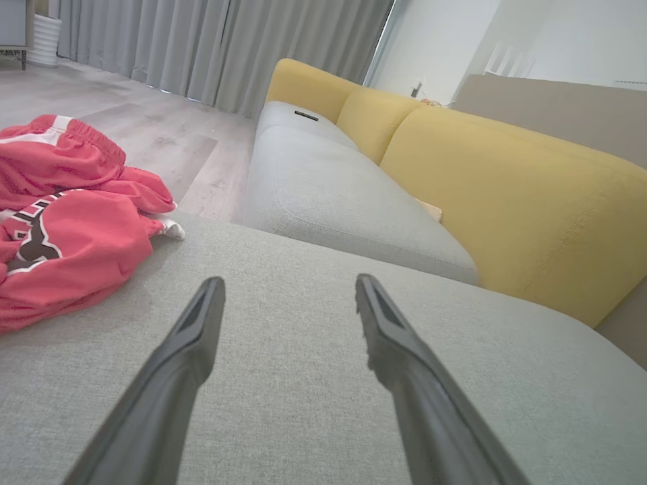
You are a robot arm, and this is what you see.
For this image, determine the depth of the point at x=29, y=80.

Maybe 78.1 inches.

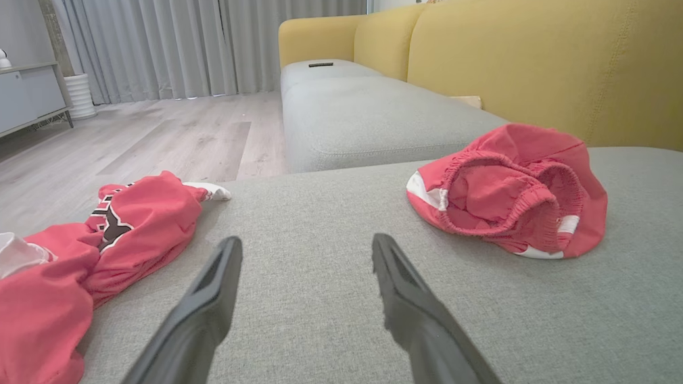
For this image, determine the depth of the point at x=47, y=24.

Maybe 100.3 inches.

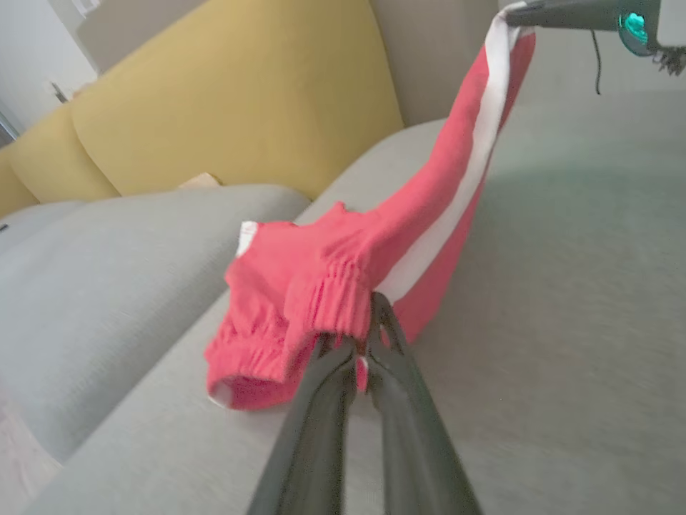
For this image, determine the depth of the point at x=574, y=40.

Maybe 30.6 inches.

